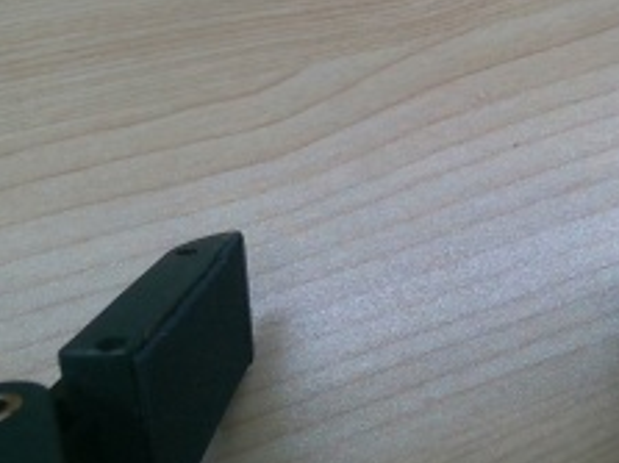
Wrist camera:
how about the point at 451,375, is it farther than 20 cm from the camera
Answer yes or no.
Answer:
no
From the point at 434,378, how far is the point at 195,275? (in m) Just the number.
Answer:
0.048
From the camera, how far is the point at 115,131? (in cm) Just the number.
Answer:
14.0
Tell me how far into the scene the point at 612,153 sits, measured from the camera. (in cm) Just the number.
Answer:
12.1
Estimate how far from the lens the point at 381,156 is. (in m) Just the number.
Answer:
0.128
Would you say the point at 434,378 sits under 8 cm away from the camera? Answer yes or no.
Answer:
no
